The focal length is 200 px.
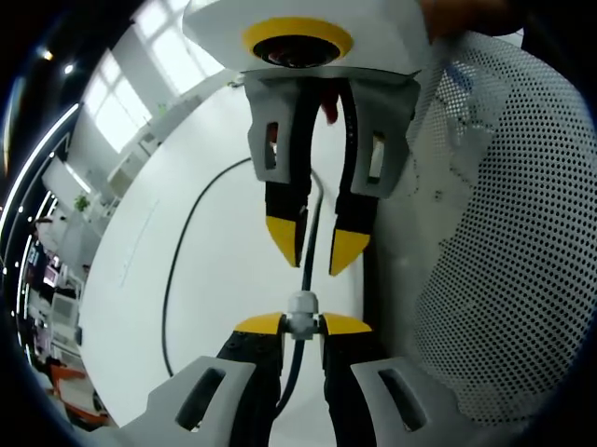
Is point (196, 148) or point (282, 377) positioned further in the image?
point (196, 148)

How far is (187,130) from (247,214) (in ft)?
3.005

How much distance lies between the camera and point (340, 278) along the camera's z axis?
21.1cm

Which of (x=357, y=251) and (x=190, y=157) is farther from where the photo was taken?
(x=190, y=157)

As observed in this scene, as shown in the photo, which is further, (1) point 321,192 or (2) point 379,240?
(1) point 321,192

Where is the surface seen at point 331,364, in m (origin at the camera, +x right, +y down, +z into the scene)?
(0.012, 0.055, 0.063)

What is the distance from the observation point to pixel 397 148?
0.253 ft

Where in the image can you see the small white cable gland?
(301, 306)

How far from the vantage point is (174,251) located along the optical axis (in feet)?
1.081

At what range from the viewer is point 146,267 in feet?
1.110

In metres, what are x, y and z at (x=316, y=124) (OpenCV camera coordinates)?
(0.035, -0.235, 0.412)

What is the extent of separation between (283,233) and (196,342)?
0.230 metres

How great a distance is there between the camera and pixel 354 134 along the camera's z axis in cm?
8.4

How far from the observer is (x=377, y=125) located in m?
0.075

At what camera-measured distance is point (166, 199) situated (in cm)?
46.7

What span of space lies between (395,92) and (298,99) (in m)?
0.047

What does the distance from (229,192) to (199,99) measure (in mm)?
2410

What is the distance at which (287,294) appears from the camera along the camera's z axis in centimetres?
22.1
